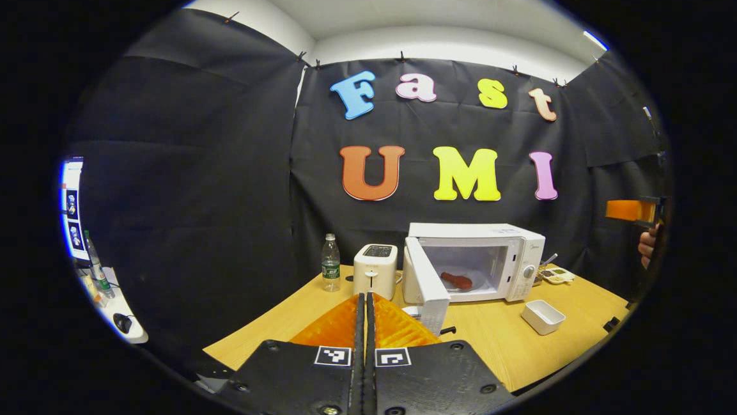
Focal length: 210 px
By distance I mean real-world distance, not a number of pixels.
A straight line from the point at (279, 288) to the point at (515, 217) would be 119.9 centimeters long.
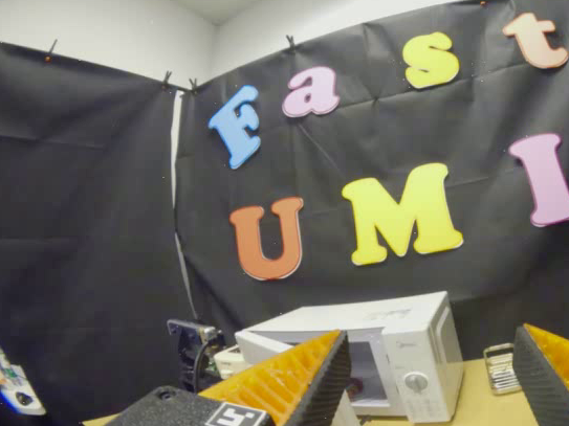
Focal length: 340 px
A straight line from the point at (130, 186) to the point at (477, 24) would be 153.0 centimeters long.
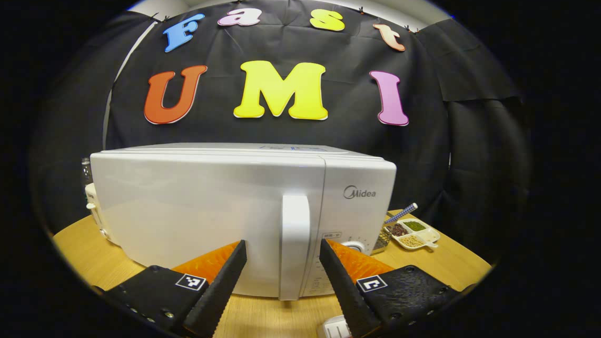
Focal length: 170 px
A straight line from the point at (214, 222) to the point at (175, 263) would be 10.0 centimeters long.
